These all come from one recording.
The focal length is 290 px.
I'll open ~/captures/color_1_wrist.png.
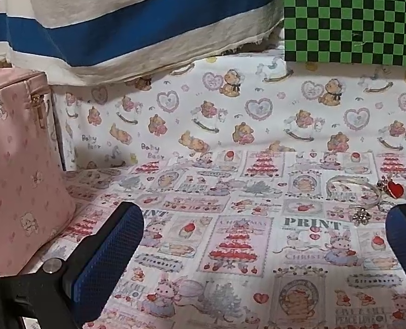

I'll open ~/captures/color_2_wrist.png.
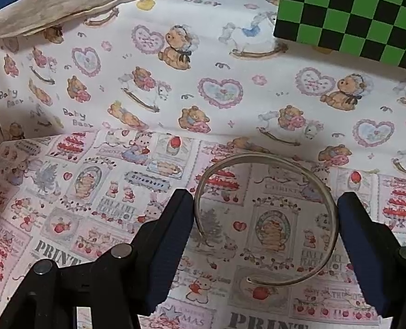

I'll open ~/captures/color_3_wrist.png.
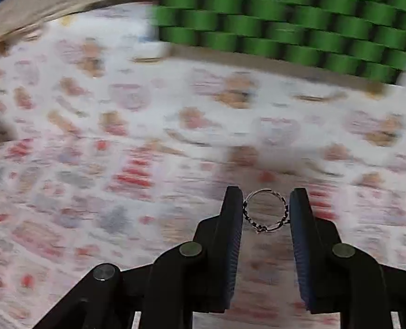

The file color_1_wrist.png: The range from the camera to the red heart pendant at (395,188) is 274 mm.
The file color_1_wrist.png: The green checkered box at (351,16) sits 257 mm from the camera.
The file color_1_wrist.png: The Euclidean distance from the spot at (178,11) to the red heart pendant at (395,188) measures 344 mm.
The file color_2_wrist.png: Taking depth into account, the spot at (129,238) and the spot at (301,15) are 205 mm apart.
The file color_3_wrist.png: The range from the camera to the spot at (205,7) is 152 mm.
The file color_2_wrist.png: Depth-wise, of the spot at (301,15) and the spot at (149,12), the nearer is the spot at (301,15).
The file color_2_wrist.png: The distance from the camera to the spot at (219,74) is 211 mm.
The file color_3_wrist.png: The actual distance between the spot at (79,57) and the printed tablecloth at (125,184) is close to 127 mm.
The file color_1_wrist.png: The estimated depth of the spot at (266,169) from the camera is 374 mm.
